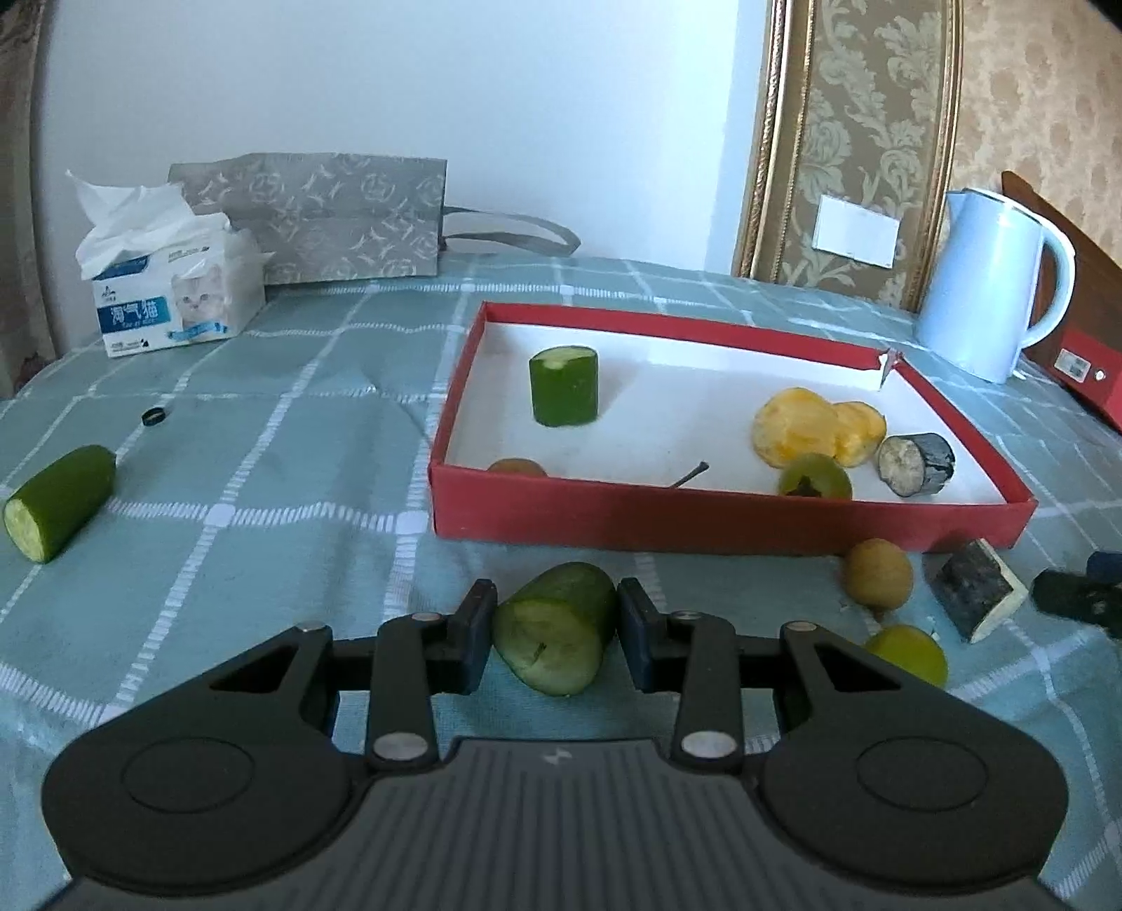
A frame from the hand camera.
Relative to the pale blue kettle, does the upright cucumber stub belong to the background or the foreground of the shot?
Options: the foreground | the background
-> the foreground
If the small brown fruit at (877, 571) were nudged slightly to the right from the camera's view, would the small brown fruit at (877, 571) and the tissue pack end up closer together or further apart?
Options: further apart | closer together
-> further apart
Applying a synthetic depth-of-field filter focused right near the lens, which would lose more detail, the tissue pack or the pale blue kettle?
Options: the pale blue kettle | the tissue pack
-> the pale blue kettle
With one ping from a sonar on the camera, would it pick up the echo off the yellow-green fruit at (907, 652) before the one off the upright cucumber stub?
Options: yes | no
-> yes
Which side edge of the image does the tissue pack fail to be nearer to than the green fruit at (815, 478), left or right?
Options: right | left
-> right
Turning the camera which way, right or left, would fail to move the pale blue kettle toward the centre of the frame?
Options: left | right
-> left
